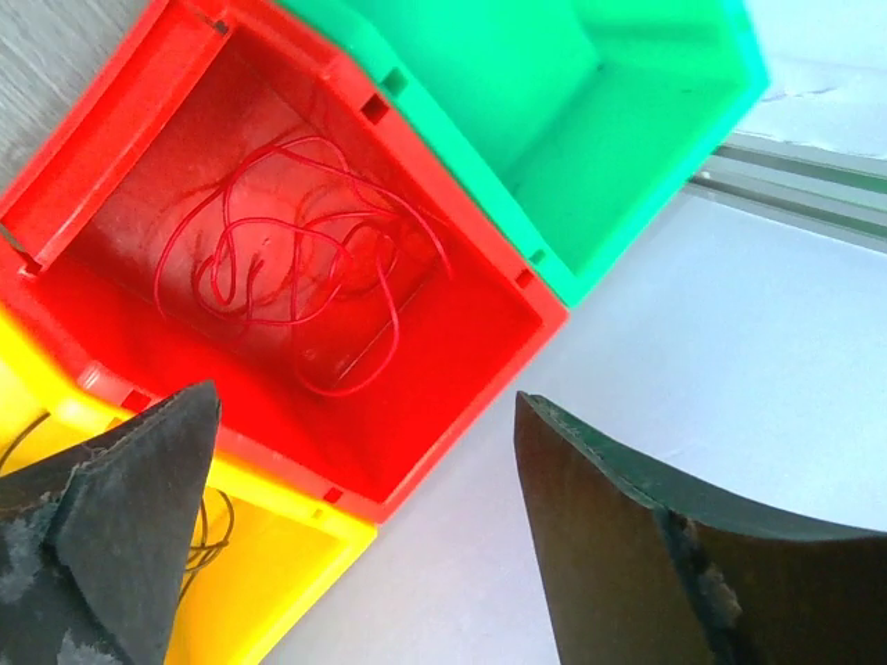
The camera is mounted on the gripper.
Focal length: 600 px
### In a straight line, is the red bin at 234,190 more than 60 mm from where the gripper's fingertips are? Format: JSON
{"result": true}

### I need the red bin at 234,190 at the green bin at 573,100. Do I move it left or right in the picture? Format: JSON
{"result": "right"}

